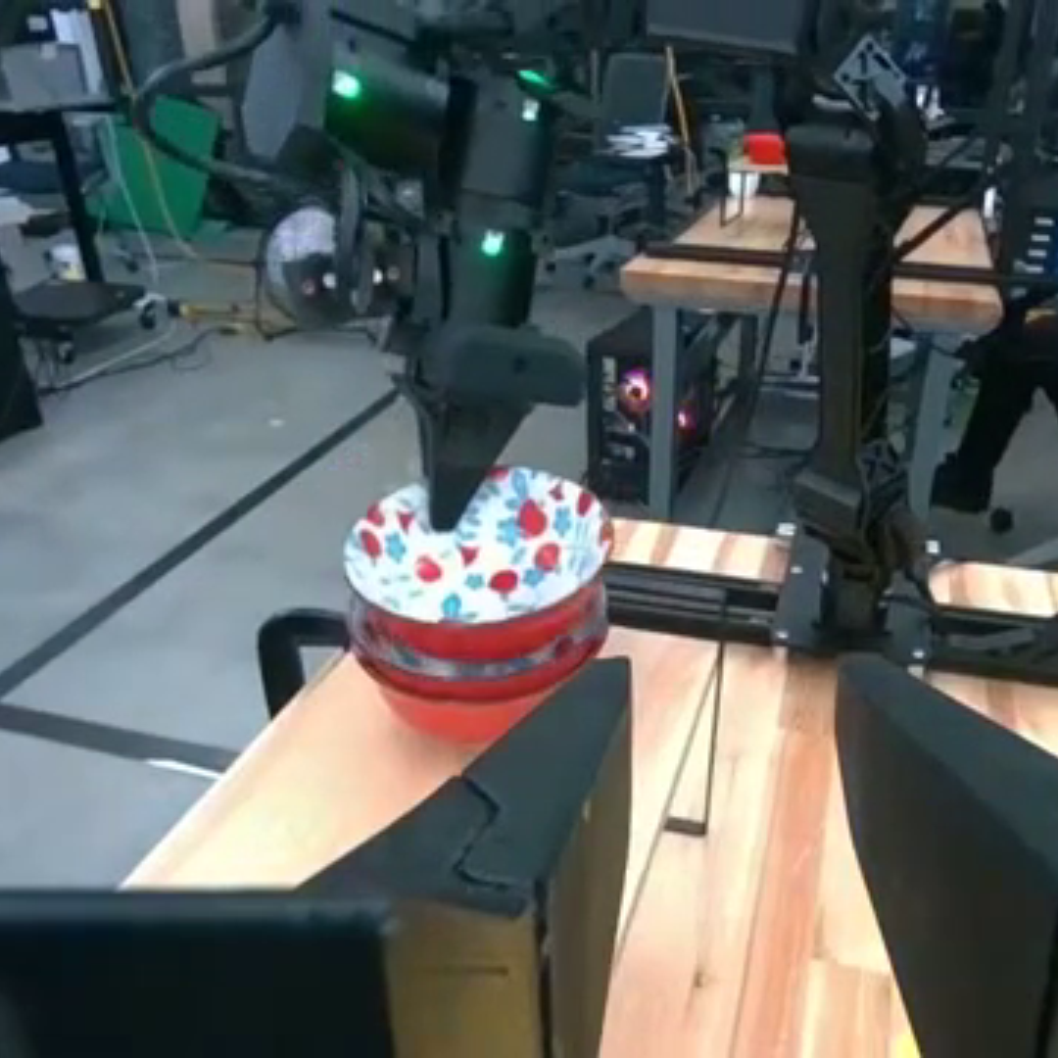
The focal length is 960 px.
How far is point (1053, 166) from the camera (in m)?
2.203
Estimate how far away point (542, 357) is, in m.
0.383
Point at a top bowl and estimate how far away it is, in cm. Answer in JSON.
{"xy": [495, 571], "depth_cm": 46.9}
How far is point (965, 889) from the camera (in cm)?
7.4
